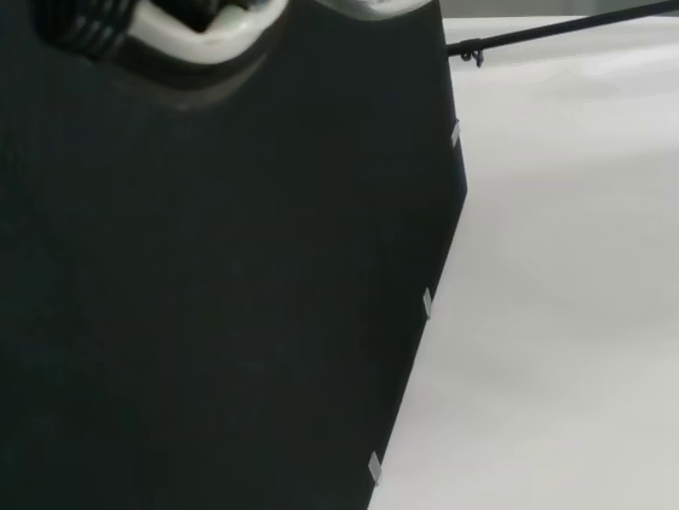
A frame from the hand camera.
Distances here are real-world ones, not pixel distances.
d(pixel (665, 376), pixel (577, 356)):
10.2 cm
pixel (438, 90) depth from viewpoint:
101.4 cm
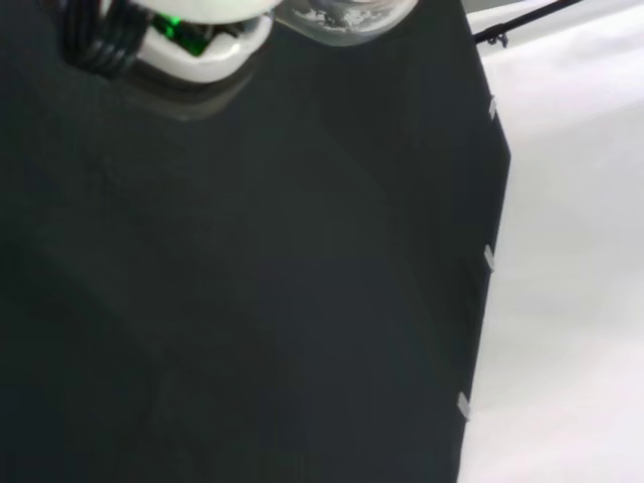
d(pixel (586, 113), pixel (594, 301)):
41.3 cm
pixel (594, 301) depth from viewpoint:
87.2 cm
